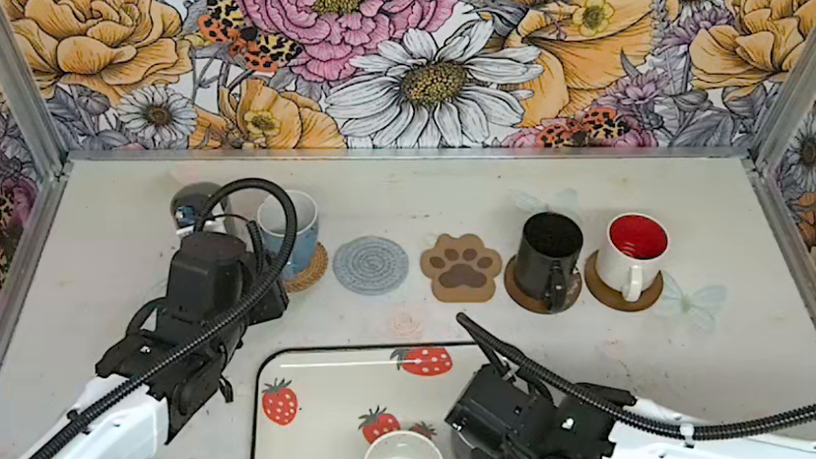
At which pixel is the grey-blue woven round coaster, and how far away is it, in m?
(366, 265), 1.094 m
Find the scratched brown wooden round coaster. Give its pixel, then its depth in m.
(511, 272), 1.075 m
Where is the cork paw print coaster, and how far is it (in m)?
(460, 269), 1.098 m
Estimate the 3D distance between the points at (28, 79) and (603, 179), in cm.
93.0
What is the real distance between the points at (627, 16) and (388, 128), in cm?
40.9
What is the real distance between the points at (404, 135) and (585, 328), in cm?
44.9
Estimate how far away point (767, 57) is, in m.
1.155
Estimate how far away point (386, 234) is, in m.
1.140
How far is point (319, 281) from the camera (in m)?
1.079
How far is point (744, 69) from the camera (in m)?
1.168
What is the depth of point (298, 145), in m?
1.288
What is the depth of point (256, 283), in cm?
75.8
